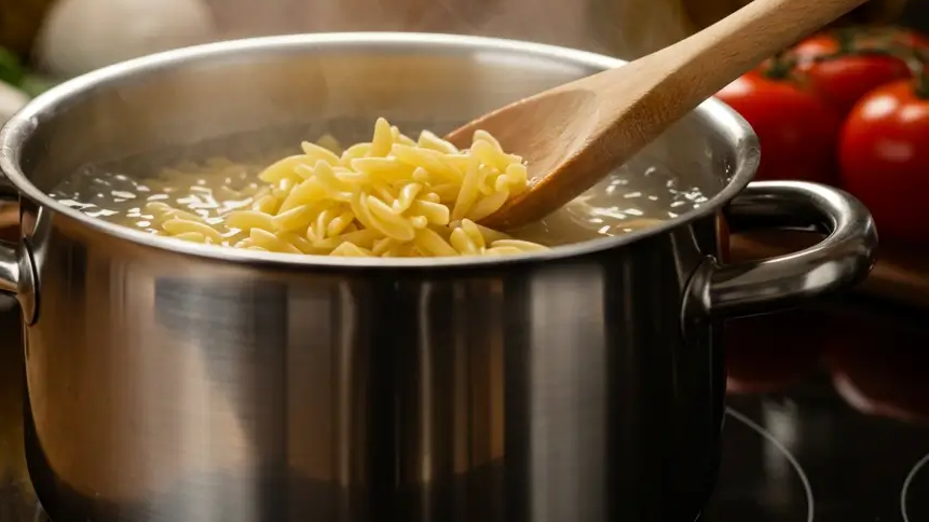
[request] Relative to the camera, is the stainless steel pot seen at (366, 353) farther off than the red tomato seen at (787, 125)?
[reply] no
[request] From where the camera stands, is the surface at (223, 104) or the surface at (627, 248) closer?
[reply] surface at (627, 248)
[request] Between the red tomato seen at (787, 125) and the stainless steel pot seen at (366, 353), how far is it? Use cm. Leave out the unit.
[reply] 38.2
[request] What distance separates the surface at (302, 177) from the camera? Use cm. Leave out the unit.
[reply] 88.2
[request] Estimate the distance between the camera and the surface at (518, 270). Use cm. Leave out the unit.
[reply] 76.8
